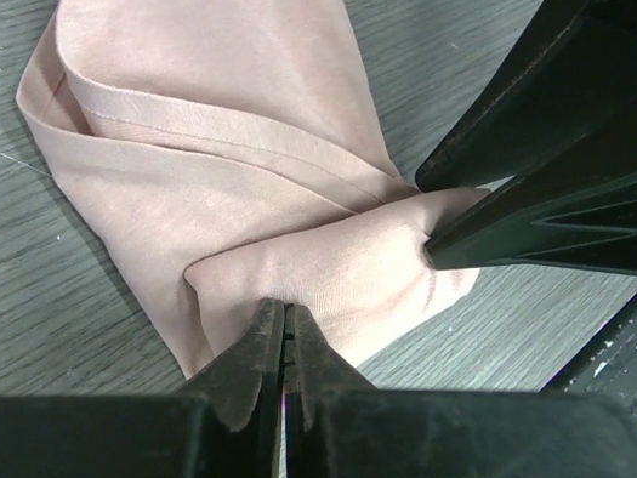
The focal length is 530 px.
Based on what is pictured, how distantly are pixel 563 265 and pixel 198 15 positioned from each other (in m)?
0.124

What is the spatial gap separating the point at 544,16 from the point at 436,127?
0.070 meters

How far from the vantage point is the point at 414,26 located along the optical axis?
0.197m

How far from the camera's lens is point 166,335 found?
142mm

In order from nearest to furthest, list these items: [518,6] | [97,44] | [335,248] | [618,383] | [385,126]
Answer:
[97,44] → [335,248] → [385,126] → [518,6] → [618,383]

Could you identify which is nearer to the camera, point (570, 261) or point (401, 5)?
point (570, 261)

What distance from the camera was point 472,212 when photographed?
15.0cm

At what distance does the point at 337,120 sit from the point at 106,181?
0.223ft

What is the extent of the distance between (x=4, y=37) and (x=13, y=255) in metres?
0.053

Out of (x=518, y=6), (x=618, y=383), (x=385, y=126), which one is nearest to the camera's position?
(x=385, y=126)

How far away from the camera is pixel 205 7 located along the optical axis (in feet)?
0.462

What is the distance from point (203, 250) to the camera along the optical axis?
14.2cm

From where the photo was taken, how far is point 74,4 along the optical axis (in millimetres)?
126

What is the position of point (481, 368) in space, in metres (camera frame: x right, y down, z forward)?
(0.068, 0.054, 0.222)

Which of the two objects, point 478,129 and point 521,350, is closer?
point 478,129

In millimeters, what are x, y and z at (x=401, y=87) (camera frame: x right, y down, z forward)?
(30, -55, 194)

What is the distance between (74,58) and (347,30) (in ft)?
0.261

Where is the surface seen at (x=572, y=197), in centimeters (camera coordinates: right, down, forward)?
(5.8, -1.0, 12.3)

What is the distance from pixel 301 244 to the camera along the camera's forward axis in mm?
146

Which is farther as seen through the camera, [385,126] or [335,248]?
[385,126]

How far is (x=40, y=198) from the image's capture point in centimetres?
12.9

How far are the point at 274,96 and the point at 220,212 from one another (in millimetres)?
35

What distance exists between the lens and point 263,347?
4.13 inches
